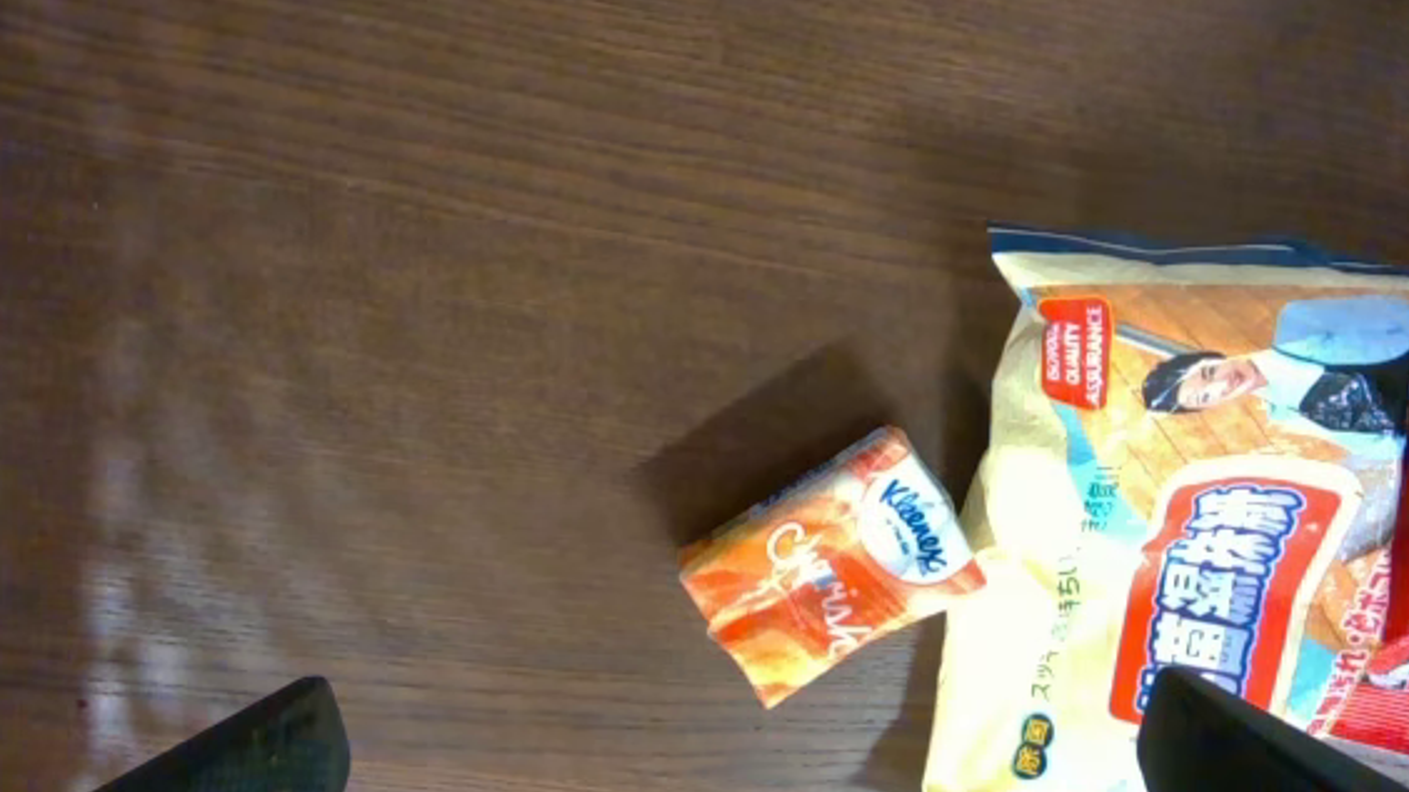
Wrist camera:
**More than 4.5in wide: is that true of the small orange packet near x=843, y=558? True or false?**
false

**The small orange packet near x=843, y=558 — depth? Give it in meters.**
Estimated at 0.226m.

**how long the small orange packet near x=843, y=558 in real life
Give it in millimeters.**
I make the small orange packet near x=843, y=558 about 77mm.

